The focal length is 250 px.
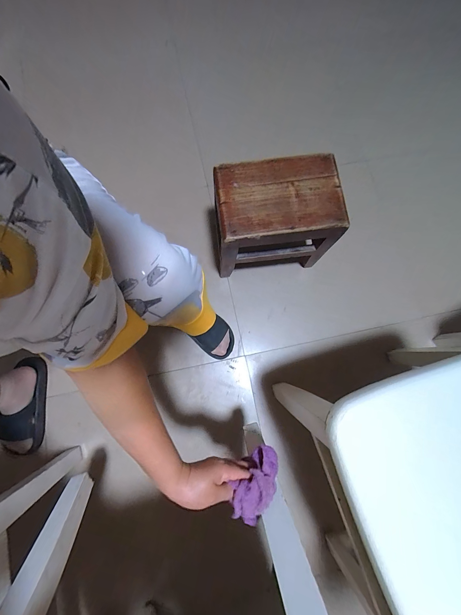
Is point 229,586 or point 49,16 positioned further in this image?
point 229,586

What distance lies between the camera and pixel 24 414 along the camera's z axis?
0.665 meters

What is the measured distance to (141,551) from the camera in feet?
2.157

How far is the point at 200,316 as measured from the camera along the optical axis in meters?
0.358

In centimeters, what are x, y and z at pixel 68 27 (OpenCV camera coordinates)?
(-34.6, -59.7, 52.7)

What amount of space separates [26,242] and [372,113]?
553mm

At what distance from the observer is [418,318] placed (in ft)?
2.569

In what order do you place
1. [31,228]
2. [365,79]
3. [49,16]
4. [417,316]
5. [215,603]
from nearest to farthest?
[31,228] → [365,79] → [49,16] → [215,603] → [417,316]

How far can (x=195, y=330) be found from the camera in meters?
0.371

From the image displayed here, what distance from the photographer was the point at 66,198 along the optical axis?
171 millimetres

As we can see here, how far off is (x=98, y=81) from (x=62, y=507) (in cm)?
93.0

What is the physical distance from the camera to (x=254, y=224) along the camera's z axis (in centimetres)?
56.3

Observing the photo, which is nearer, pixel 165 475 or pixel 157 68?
pixel 165 475

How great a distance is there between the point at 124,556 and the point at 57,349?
2.447 feet

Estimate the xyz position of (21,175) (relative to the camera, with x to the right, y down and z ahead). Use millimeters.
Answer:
(-117, -74, 139)

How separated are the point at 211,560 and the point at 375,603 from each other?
0.413 meters

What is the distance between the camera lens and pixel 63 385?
73.1 cm

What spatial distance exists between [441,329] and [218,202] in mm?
805

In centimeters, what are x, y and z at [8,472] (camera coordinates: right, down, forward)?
(-65.9, 48.9, 73.1)

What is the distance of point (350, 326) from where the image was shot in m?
0.779

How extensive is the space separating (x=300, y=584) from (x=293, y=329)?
0.561 m

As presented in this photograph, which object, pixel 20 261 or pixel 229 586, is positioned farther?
pixel 229 586

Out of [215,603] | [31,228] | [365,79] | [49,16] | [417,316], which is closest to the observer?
[31,228]
